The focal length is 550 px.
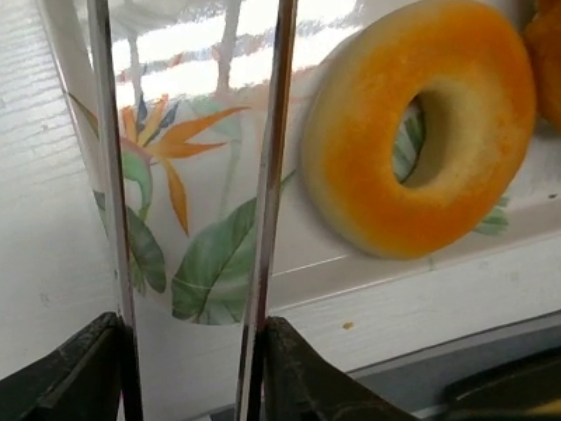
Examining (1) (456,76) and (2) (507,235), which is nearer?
(1) (456,76)

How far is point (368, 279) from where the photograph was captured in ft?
0.831

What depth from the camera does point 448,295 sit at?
0.869 feet

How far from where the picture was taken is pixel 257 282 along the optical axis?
0.788 ft

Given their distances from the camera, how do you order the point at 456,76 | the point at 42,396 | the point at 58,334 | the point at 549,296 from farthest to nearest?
the point at 549,296 → the point at 58,334 → the point at 456,76 → the point at 42,396

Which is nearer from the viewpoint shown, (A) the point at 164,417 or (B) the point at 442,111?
(B) the point at 442,111

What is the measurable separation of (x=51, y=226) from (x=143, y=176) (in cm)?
4.5

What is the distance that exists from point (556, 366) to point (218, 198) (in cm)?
16.7

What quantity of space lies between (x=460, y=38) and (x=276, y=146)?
7.7cm

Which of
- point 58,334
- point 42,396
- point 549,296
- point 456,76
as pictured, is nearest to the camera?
point 42,396

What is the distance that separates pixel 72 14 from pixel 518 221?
0.211 m

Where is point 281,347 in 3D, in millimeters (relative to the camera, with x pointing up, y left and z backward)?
(-29, 0, -117)

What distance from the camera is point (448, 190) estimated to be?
212mm

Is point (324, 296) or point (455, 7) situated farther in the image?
point (324, 296)

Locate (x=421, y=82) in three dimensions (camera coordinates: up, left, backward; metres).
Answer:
(0.045, -0.049, -0.206)

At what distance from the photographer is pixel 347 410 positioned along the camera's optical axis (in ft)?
0.269

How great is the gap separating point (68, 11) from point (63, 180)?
0.214ft

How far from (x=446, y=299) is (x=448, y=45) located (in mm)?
117

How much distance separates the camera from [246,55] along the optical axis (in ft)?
0.747

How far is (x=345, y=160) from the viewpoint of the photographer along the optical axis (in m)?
0.207

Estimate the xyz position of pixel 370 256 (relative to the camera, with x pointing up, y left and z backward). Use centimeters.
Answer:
(-2.1, -3.9, -24.9)

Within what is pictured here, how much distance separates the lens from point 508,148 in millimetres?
215

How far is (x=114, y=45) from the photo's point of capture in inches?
8.53
